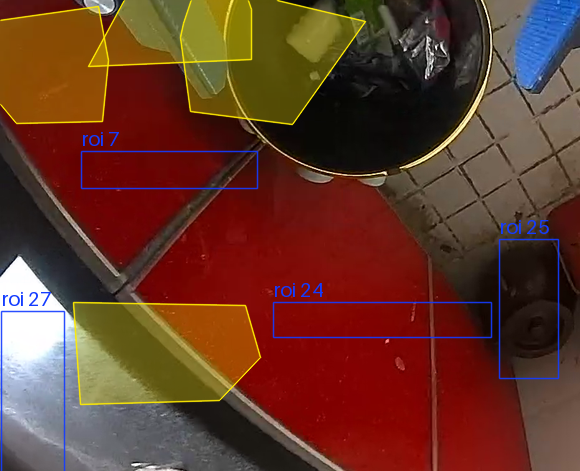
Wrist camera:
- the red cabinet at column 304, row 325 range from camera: 42.7 cm.
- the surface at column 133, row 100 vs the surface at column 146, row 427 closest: The surface at column 146, row 427.
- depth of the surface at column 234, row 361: 32.5 cm.
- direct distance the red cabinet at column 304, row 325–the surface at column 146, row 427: 21.2 cm.
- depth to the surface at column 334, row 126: 50.2 cm.
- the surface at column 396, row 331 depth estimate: 58.0 cm.
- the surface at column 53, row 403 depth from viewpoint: 27.2 cm.
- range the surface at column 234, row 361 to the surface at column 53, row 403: 14.5 cm.
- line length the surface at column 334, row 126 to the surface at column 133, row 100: 23.2 cm.
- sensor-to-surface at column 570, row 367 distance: 82.0 cm.
